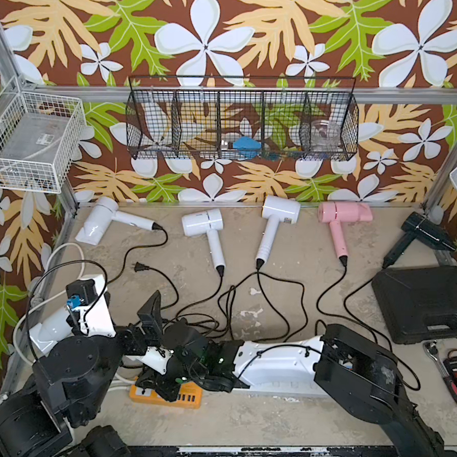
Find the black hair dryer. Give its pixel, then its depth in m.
(420, 227), 1.109 m
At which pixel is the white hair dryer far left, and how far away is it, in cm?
(104, 211), 114.6 cm
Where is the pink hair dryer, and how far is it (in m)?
(333, 213), 1.135 m
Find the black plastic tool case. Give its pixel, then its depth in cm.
(417, 305), 93.5 cm
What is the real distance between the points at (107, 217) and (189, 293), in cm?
36.0
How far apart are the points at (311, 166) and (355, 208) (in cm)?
18.8
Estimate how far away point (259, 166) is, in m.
1.15
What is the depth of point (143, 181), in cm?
120.7
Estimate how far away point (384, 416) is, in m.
0.50
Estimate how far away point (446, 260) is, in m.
1.16
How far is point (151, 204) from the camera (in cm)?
128.6
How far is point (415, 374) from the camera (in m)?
0.88
